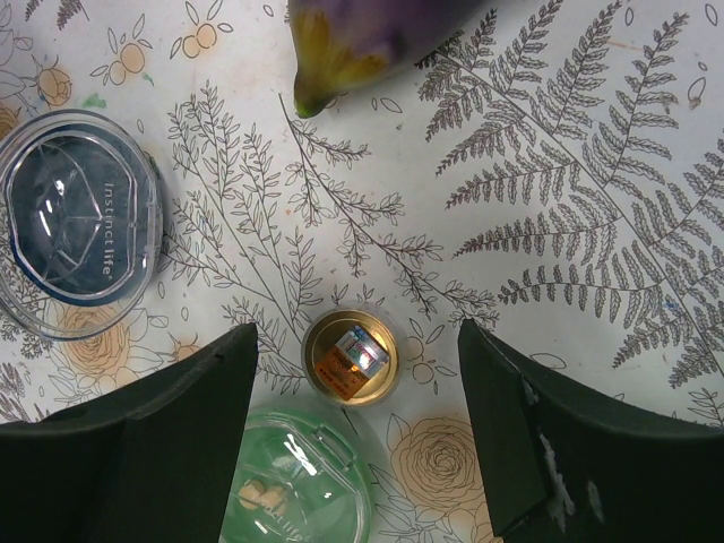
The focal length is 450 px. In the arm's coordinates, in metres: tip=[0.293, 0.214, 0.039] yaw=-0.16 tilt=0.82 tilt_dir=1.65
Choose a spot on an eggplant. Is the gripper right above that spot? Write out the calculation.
Eggplant: at (353, 44)
Spot straight below the gripper: (367, 326)
Offset right in the image ≈ 0.003 m
Offset up in the image ≈ 0.086 m
Image right, in the arm's axes = (cos(yaw), sin(yaw)) = (cos(-0.16), sin(-0.16)) = (0.987, -0.159)
Image up, in the arm's axes = (-sin(yaw), cos(yaw)) = (0.159, 0.987)
Move = offset right × image right + offset up × image up = 0.003 × (0.987, -0.159) + 0.086 × (0.159, 0.987) = (0.017, 0.084) m
Target = tip + move = (0.293, 0.214) + (0.017, 0.084) = (0.310, 0.298) m
Distance to move = √(0.017² + 0.084²) = 0.086 m
Lined up (within 0.02 m)? 0.086 ≥ 0.02, so no
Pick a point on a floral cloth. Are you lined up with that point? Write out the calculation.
Floral cloth: at (526, 187)
Spot straight below the gripper: (367, 326)
Offset right in the image ≈ 0.054 m
Offset up in the image ≈ 0.050 m
Image right, in the arm's axes = (cos(yaw), sin(yaw)) = (cos(-0.16), sin(-0.16)) = (0.987, -0.159)
Image up, in the arm's axes = (-sin(yaw), cos(yaw)) = (0.159, 0.987)
Move = offset right × image right + offset up × image up = 0.054 × (0.987, -0.159) + 0.050 × (0.159, 0.987) = (0.061, 0.041) m
Target = tip + move = (0.293, 0.214) + (0.061, 0.041) = (0.354, 0.255) m
Distance to move = √(0.061² + 0.041²) = 0.073 m
Lined up (within 0.02 m)? 0.073 ≥ 0.02, so no
